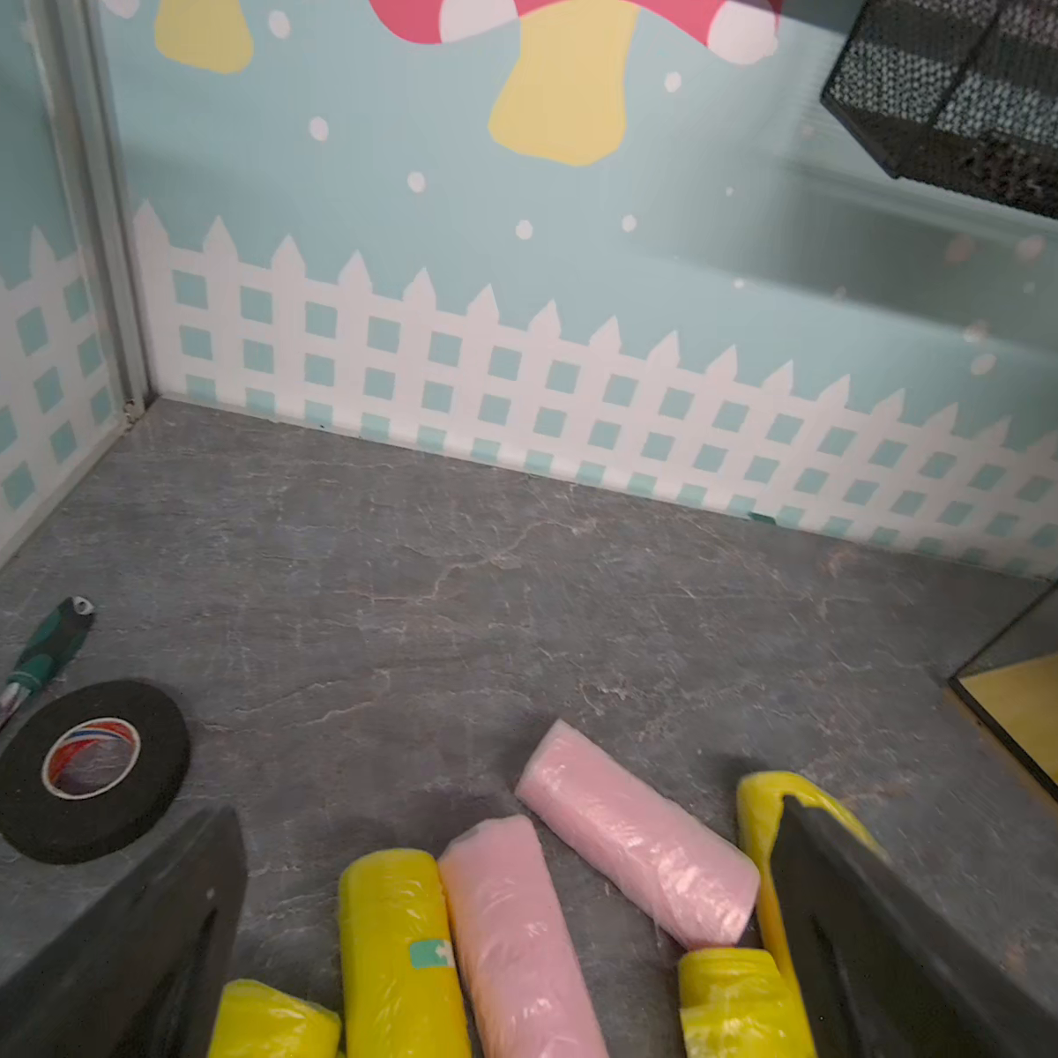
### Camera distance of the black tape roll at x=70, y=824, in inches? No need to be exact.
11 in.

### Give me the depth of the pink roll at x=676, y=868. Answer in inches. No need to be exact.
12 in.

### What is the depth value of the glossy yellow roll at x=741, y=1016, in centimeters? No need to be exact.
27 cm.

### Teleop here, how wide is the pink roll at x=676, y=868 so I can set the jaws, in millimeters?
52 mm.

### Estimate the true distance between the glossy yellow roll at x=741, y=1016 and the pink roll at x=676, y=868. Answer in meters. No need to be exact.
0.06 m.

